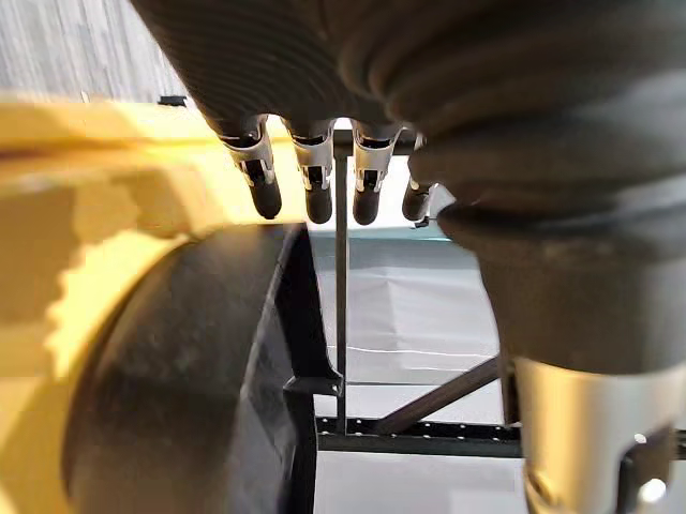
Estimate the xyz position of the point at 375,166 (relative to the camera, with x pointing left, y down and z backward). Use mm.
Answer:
(-11, -46, -146)

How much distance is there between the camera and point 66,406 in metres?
0.081

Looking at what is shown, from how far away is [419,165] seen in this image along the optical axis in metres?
0.063

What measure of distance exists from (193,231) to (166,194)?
0.019 metres

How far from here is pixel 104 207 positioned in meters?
0.087

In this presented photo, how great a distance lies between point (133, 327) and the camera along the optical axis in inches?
3.70

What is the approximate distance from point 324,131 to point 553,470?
119mm

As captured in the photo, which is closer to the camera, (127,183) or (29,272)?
(29,272)

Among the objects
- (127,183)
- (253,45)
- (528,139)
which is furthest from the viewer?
(127,183)

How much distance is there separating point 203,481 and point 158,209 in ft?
0.271

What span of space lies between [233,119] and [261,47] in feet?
0.106

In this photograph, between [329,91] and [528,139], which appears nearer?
[528,139]

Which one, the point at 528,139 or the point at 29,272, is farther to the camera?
the point at 29,272

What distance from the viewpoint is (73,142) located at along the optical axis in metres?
0.084

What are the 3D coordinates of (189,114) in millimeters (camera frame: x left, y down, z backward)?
(66, -63, -132)

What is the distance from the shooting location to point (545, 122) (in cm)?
4.3

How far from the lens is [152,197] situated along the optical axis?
106 mm

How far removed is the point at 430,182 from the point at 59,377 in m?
0.097

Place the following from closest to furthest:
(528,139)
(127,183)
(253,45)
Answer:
(528,139) < (253,45) < (127,183)

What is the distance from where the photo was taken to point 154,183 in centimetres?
10.7

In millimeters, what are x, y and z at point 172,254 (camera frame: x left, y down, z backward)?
(64, -5, -116)

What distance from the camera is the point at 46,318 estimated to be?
0.074m

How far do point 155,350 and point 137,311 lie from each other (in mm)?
13
